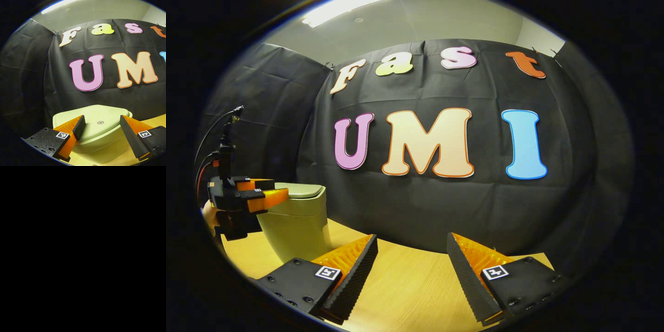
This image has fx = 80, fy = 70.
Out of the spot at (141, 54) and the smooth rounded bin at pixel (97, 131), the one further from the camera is the spot at (141, 54).
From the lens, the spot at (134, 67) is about 42.4 cm away.
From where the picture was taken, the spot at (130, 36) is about 43.6 cm away.
